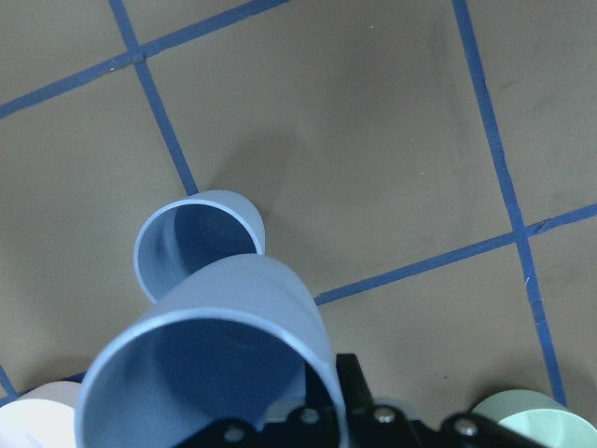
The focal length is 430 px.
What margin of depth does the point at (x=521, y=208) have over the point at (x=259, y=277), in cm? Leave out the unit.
17.4
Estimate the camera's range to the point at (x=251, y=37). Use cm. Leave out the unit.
32.7
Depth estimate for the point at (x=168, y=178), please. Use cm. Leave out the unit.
35.4
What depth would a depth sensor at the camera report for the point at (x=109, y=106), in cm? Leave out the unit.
34.1
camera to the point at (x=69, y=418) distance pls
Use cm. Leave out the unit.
38.1
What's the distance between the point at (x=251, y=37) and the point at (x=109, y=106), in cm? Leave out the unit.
12.4
